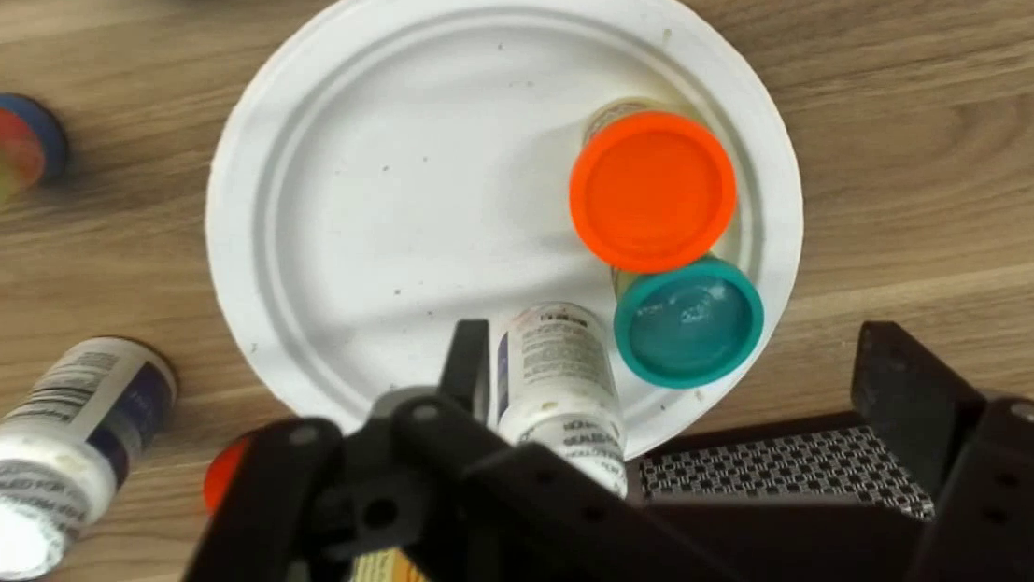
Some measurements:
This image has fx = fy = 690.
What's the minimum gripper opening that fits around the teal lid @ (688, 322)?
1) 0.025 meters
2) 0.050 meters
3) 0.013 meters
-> 2) 0.050 meters
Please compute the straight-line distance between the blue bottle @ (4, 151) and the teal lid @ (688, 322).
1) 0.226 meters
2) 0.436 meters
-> 1) 0.226 meters
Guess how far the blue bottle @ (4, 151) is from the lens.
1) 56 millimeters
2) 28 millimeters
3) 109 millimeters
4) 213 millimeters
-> 4) 213 millimeters
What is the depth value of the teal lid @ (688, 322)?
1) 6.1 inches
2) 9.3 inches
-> 2) 9.3 inches
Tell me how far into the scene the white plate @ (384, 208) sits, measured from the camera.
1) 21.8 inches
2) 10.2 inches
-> 2) 10.2 inches
